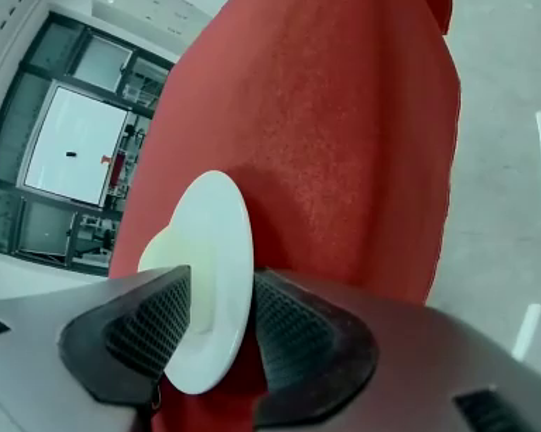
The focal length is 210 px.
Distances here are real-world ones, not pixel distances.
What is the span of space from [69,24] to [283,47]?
307.2cm

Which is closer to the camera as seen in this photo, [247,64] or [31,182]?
[247,64]

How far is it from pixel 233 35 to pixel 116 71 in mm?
2604

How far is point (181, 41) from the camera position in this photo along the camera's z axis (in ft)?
5.100

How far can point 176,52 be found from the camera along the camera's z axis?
175.6 centimetres

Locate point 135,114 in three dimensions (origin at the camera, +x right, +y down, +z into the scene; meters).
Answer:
(-1.480, -1.099, 1.872)

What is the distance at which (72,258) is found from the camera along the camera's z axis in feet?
6.185

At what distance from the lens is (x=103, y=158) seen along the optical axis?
4.744ft

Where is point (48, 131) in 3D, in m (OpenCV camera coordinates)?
(-1.799, -0.615, 1.067)

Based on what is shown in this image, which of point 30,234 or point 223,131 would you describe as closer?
point 223,131

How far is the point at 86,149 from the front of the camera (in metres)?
1.329

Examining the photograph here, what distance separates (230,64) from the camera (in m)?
0.161

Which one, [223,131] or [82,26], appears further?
[82,26]

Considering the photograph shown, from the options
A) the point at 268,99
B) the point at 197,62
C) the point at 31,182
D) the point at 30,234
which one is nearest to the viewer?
the point at 268,99

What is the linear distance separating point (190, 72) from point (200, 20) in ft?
7.649

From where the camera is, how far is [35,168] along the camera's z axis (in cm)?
107.5

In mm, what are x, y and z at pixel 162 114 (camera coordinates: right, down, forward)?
(-194, -182, 324)

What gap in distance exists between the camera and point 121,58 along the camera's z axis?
1.601 meters

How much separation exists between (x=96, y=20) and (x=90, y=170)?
5.547 ft

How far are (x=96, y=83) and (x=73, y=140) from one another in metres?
0.882

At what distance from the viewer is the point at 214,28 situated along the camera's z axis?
220mm

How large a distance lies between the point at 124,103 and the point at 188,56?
7.194ft

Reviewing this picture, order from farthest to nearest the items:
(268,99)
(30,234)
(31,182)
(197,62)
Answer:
(30,234) > (31,182) > (197,62) > (268,99)
